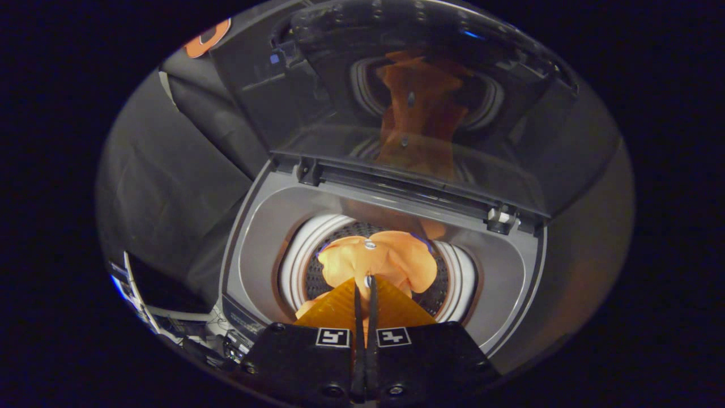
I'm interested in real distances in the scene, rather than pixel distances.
Measured point to point, the spot at (221, 222) and the spot at (303, 199) are 1009 millimeters apart.
The lid seen at (317, 107) sits 132 millimeters from the camera.
From the camera's viewpoint, the farther of the spot at (429, 230) and the spot at (280, 83) is the spot at (429, 230).
Looking at the spot at (356, 320) and the perforated drum seen at (315, 279), the camera sits closer to the spot at (356, 320).
